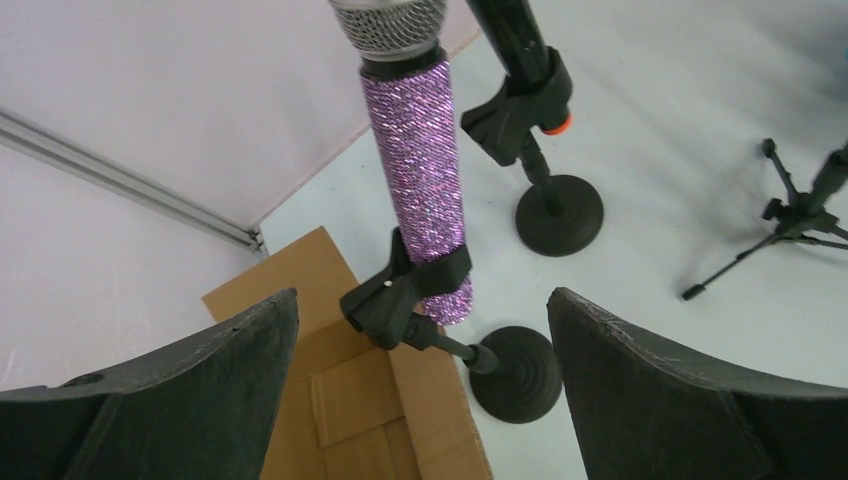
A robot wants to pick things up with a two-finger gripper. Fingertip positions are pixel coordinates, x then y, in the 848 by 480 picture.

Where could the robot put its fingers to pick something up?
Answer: [[713, 263], [731, 283]]

